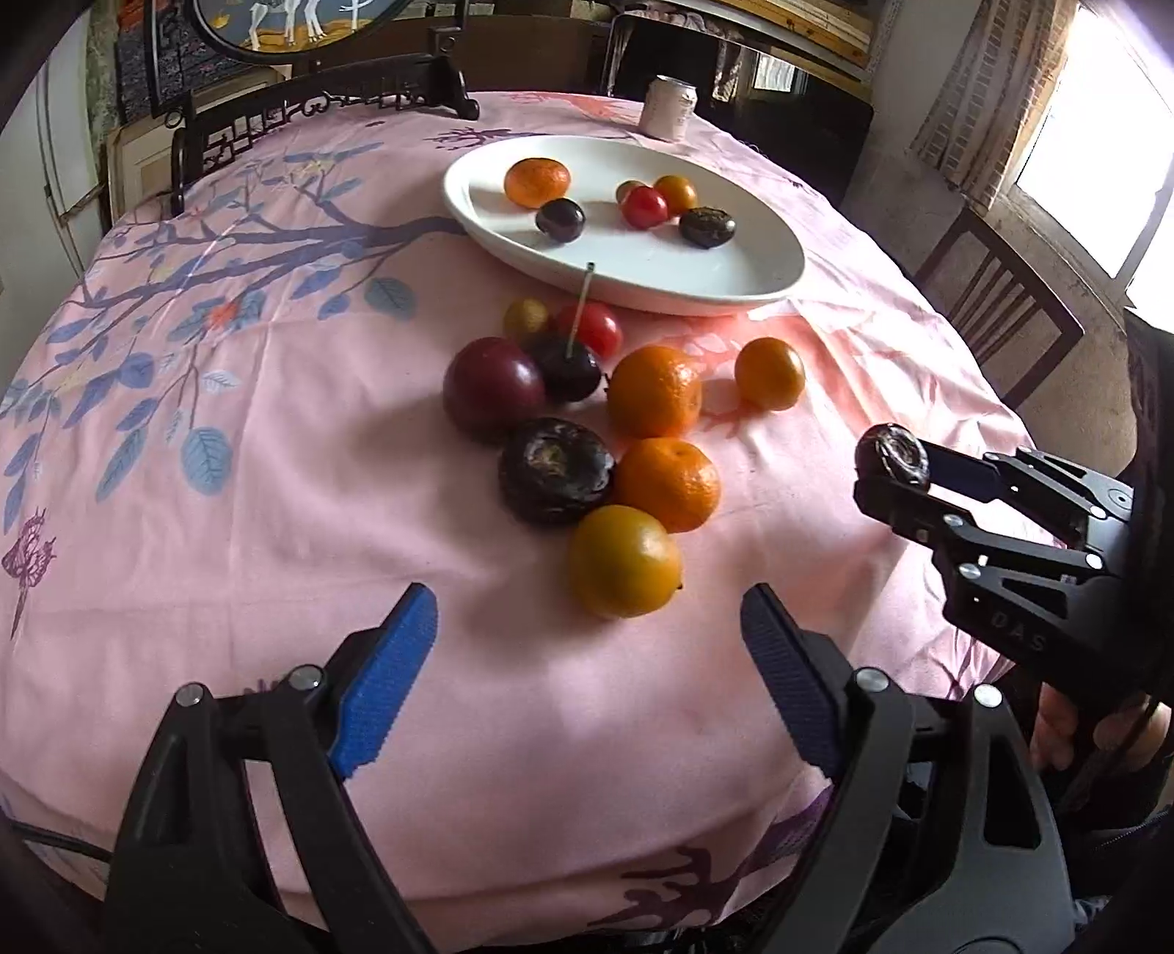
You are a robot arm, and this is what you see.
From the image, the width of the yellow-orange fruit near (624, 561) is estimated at 3 centimeters.
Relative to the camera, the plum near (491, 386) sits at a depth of 16 centimeters.
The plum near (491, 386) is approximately 4 centimeters in width.
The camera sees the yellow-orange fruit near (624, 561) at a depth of 13 centimeters.
